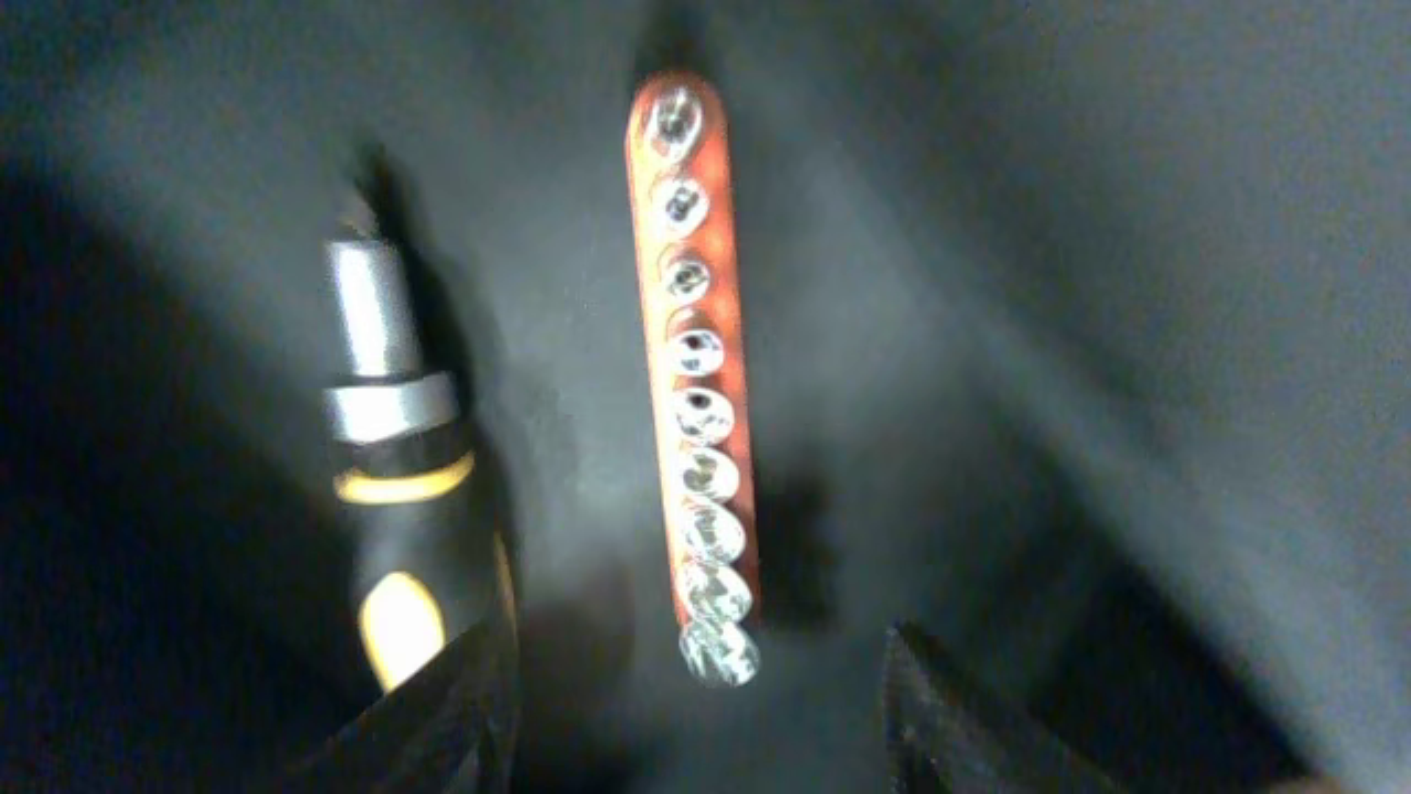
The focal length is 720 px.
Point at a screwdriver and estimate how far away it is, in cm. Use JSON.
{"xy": [428, 572], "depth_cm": 15.4}
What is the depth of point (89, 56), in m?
0.131
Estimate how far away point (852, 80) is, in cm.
14.4
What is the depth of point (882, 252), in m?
0.157
